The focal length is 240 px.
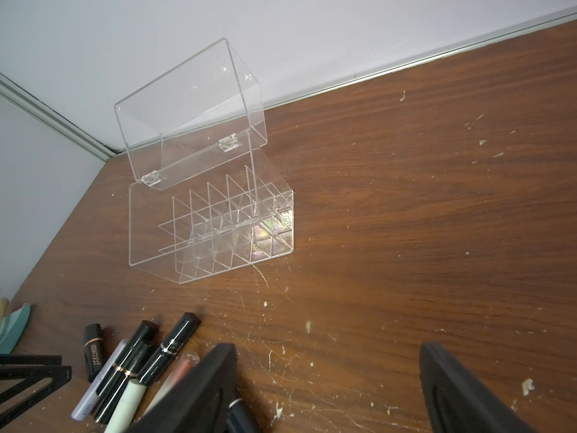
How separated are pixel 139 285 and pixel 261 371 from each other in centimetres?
26.1

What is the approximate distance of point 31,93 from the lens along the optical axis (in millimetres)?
657

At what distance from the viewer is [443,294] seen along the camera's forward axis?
0.19 metres

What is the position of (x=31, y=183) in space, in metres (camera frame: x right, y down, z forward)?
(-0.623, -0.076, 0.668)

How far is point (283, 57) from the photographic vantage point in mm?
421

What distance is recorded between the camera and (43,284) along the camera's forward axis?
1.831ft

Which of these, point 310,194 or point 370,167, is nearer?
point 370,167

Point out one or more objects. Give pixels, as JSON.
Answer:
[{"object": "clear organizer", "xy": [150, 232]}]

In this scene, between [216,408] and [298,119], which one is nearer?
[216,408]

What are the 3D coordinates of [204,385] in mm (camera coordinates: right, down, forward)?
(-25, 47, 76)

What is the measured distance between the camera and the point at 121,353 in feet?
1.05

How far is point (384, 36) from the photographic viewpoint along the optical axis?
34.8 cm

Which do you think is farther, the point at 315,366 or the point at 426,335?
the point at 315,366

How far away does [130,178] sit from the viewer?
0.64 m

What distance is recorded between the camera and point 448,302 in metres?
0.19

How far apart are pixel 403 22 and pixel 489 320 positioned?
36.8cm

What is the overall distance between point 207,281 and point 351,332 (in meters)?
0.20

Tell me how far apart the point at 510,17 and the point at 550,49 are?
6.5cm
